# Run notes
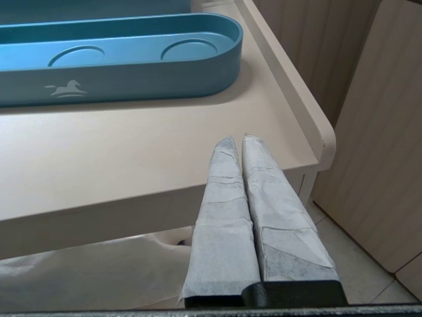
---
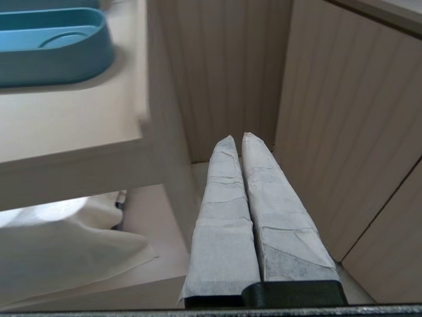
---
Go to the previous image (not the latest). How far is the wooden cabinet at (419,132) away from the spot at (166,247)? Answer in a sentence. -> The spot at (166,247) lies at a distance from the wooden cabinet at (419,132) of about 644 millimetres.
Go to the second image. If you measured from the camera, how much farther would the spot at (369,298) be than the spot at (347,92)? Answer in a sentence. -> Taking the spot at (347,92) as the reference, the spot at (369,298) is farther away by 316 millimetres.
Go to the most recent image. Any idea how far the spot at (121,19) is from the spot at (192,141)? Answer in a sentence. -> Measured in 3D, the distance from the spot at (121,19) to the spot at (192,141) is 758 millimetres.
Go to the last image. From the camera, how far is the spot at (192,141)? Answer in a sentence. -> Relative to the camera, the spot at (192,141) sits at a depth of 1233 millimetres.
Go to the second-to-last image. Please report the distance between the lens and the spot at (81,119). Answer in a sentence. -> Along the camera's viewing axis, the spot at (81,119) is 335 millimetres out.
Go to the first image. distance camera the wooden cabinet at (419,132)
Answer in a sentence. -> The wooden cabinet at (419,132) appears at a camera distance of 650 millimetres.
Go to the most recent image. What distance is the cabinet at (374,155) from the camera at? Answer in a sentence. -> The camera's distance to the cabinet at (374,155) comes out to 636 millimetres.
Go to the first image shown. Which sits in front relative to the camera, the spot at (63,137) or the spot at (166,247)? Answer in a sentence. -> Between the spot at (63,137) and the spot at (166,247), the one closer to the camera is the spot at (63,137).
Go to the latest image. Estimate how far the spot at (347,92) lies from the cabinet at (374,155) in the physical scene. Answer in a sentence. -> A string stretched from the cabinet at (374,155) to the spot at (347,92) would measure 158 millimetres.
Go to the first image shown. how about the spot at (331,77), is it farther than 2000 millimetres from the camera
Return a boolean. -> False
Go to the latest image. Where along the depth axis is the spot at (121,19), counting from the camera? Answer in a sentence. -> Measured from the camera, the spot at (121,19) is 500 millimetres away.
